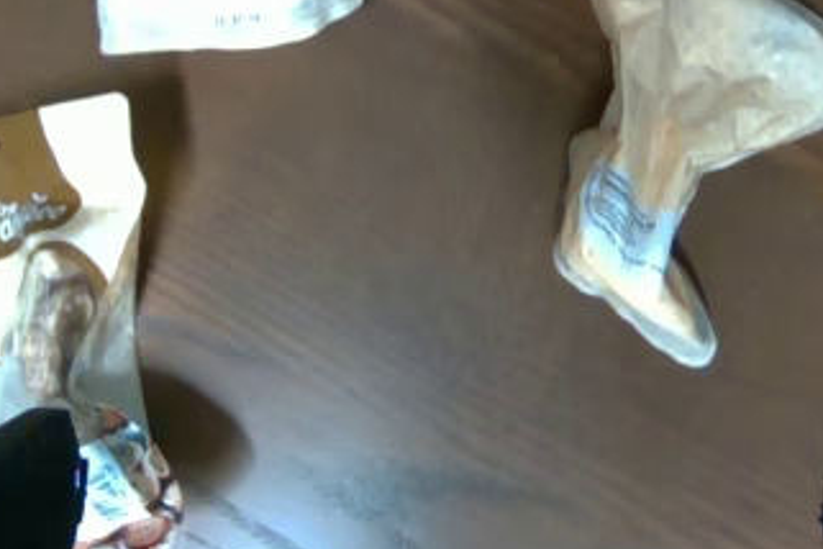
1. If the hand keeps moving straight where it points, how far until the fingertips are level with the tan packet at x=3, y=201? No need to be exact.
272 millimetres
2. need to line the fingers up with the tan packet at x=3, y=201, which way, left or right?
Left
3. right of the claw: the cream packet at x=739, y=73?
Yes
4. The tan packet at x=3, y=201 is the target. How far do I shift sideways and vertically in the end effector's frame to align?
Left by 187 millimetres, down by 116 millimetres
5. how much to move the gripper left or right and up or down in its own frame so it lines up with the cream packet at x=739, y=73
Right by 153 millimetres, down by 56 millimetres
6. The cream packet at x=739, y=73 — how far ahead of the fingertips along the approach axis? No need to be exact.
284 millimetres
